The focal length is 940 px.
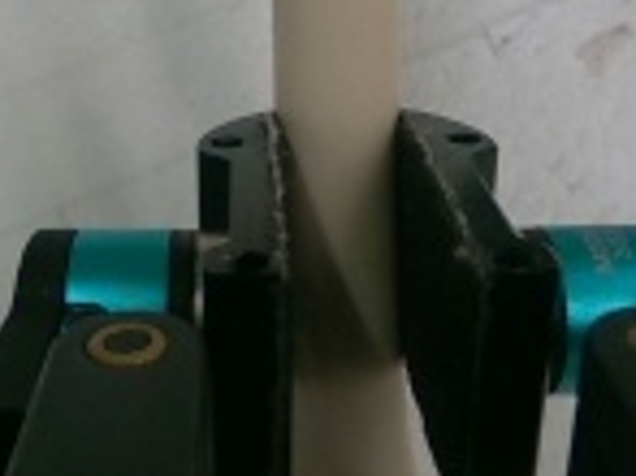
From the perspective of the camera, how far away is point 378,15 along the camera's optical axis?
0.315 feet

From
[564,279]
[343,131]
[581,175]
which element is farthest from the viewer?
[581,175]

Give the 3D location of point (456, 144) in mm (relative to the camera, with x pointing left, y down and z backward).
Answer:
(-14, -9, -94)

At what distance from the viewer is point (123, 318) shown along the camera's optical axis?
0.071 meters

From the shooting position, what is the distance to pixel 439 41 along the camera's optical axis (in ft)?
0.481

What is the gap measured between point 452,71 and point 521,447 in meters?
0.079

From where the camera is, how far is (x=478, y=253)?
2.99 inches

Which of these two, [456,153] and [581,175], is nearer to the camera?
[456,153]

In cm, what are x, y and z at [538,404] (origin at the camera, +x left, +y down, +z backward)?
(-1.7, 1.3, -7.8)

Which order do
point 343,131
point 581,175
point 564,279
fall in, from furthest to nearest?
1. point 581,175
2. point 343,131
3. point 564,279

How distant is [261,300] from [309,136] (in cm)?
3.2

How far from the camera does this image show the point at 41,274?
0.080m

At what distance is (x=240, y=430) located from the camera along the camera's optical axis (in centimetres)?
7.5

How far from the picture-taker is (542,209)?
14.3 cm

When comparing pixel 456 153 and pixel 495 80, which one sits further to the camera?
pixel 495 80

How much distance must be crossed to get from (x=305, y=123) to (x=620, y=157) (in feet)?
0.215

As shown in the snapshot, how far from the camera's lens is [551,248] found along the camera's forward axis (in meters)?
0.079

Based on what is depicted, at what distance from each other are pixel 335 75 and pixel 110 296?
0.114 ft

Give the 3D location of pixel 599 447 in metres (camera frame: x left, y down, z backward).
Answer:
(-0.019, 0.014, -0.068)

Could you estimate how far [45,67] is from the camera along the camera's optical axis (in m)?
0.139

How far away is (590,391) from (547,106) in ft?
0.278
